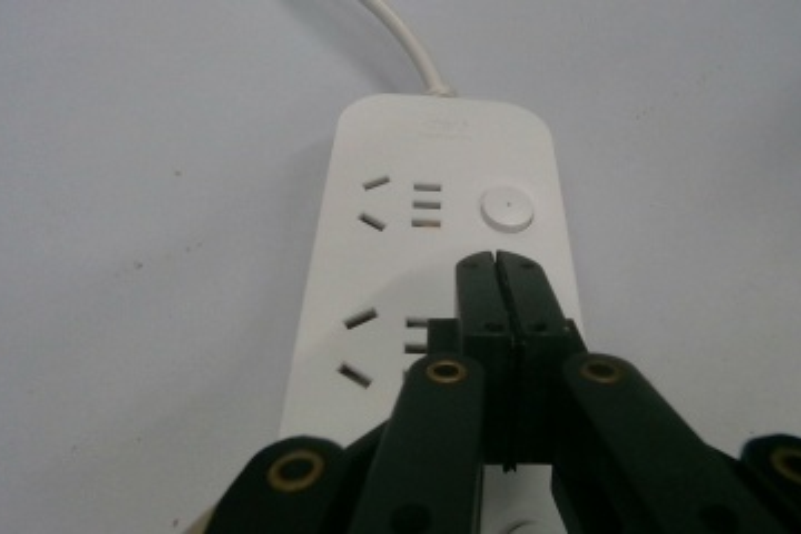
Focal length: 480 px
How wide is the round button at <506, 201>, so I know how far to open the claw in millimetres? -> 14
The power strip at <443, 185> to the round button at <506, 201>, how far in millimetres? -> 18
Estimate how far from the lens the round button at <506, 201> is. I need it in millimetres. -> 133
